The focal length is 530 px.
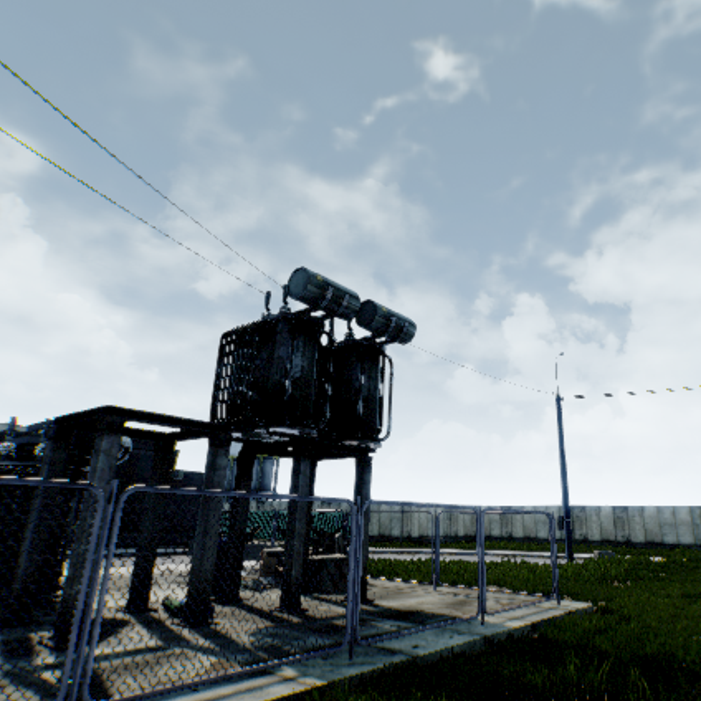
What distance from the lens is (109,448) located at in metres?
9.53

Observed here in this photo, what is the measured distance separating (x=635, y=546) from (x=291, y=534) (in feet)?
134

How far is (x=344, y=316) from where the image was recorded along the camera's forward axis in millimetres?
13574

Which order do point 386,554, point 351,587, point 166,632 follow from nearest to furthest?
point 351,587, point 166,632, point 386,554

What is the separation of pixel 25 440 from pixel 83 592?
3110cm

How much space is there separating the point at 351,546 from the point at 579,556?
29736mm

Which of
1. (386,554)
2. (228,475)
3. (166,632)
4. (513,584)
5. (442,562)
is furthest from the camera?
(228,475)

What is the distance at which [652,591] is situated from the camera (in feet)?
44.1

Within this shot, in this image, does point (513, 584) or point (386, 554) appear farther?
point (386, 554)

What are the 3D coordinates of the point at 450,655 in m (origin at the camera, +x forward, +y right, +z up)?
(8.43, 1.64, -4.89)

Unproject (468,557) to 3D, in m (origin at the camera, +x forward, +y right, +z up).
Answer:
(32.13, 7.42, -12.81)

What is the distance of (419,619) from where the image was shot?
10773 mm

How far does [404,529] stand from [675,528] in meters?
21.9

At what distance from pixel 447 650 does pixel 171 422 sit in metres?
6.34

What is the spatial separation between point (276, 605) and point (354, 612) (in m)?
5.14

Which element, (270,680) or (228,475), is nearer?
(270,680)

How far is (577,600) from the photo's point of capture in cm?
1376

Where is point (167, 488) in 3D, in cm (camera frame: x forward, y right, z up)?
(623, -200, -156)

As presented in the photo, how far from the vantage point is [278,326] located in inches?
525

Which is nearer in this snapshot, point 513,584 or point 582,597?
point 582,597

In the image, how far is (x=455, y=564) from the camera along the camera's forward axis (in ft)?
67.2

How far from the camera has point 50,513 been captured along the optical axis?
35.2 feet

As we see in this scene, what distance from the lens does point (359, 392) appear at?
1404cm
